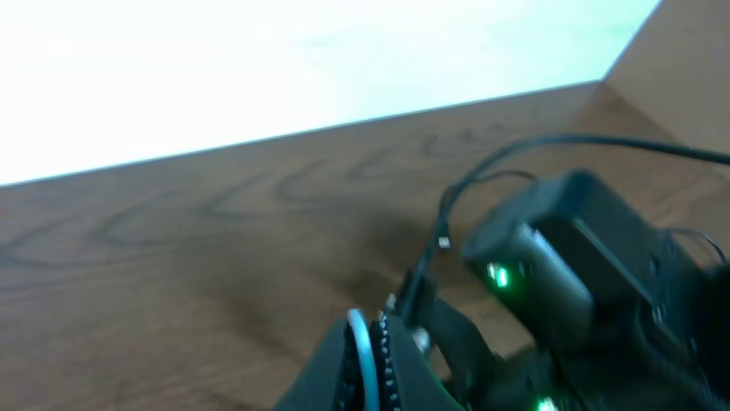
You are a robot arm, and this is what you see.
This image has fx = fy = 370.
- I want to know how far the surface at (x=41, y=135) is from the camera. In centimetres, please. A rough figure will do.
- 40 cm
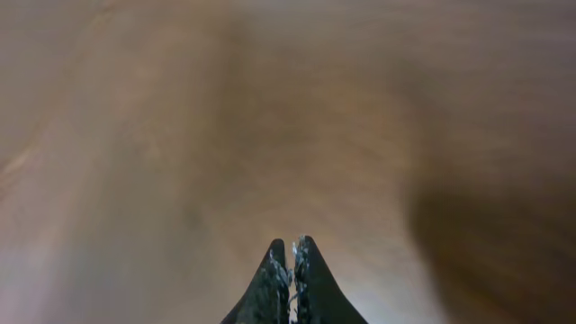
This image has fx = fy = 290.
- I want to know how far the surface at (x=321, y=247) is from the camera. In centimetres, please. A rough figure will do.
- 16 cm
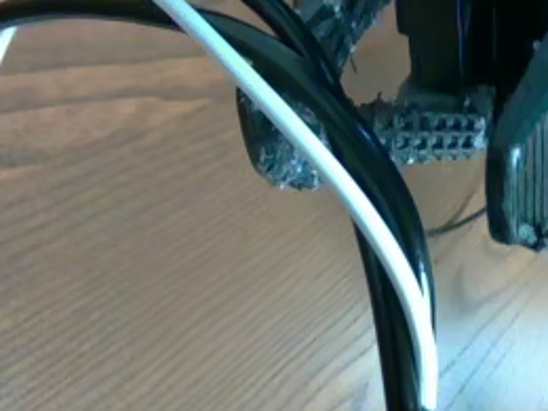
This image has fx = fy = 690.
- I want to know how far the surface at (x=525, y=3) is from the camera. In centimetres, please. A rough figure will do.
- 14 cm
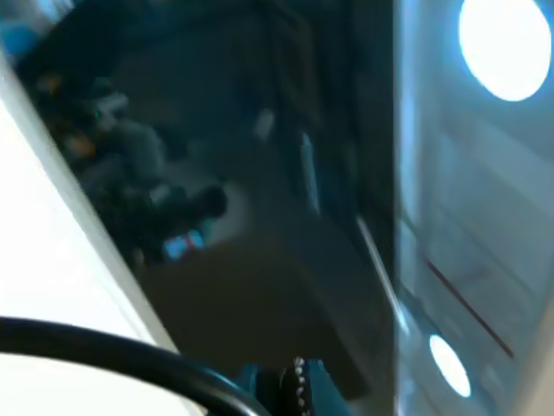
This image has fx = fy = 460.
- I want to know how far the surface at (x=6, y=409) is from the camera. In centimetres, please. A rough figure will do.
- 65 cm
